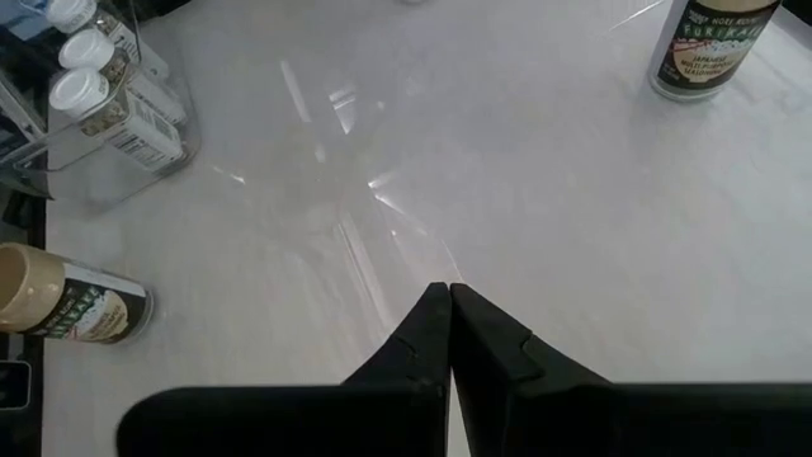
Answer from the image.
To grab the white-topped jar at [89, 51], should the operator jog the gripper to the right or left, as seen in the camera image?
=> Left.
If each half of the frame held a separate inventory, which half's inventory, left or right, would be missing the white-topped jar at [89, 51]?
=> Right.
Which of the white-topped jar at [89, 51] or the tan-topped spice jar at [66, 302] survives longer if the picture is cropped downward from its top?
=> The tan-topped spice jar.
